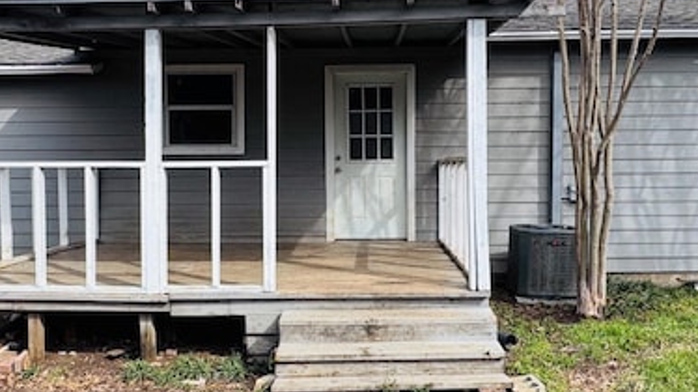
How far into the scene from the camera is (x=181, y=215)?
7.25 m

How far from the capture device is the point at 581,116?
5.59 metres

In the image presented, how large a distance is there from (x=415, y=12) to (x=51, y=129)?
4.50 meters

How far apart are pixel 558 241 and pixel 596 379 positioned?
6.35 ft

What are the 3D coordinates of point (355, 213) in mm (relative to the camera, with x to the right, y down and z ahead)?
(71, 182, 7137)

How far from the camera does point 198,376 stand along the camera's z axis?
4.61 m

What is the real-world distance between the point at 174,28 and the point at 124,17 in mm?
339

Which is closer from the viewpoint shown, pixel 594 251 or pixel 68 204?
pixel 594 251

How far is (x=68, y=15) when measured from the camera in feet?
15.6

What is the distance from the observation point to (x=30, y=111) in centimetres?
731

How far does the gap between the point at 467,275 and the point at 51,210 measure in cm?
478

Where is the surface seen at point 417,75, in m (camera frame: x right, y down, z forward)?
(0.69, -1.22, 6.97)

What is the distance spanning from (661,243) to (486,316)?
3354 mm

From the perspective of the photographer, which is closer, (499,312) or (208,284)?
(208,284)

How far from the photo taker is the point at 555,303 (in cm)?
604

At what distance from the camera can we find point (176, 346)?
5304mm

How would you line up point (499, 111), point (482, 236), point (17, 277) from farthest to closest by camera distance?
point (499, 111) → point (17, 277) → point (482, 236)

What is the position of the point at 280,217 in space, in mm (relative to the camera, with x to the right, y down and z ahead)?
(-698, 220, 7153)

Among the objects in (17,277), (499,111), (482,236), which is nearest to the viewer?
(482,236)

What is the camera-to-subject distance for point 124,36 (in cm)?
577

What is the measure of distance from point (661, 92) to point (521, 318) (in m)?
2.84

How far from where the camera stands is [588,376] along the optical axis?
4339mm
